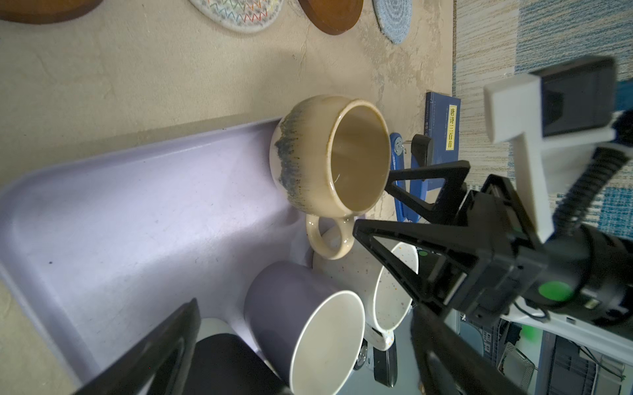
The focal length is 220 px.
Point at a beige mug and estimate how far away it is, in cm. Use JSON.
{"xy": [313, 157], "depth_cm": 15.3}
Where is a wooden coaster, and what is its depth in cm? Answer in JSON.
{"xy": [335, 15], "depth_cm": 24.1}
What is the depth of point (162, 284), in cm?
17.1
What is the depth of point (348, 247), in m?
0.20
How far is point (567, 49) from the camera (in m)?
0.41
